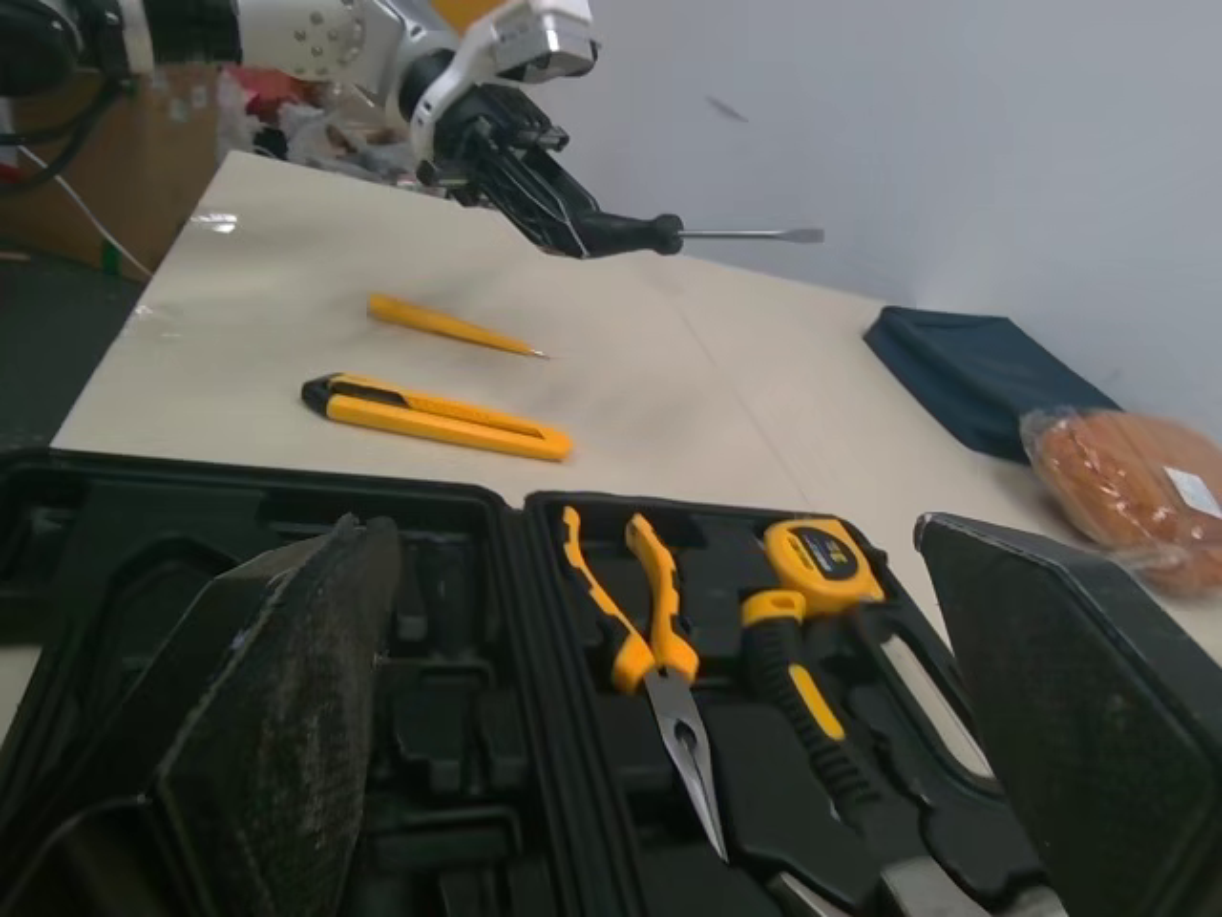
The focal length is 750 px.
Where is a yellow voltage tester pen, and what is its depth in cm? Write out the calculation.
Pixel: (340, 396)
Edges: (302, 389), (569, 442)
Size in the image = √((569 - 302)² + (442 - 389)²) = 272 px
Real size ≈ 14.5 cm
Distance from the camera = focal length · real size / size in the image = 750 · 14.5 / 272 = 40.0 cm
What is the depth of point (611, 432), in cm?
46.6
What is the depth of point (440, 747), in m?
0.233
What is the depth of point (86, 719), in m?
0.214
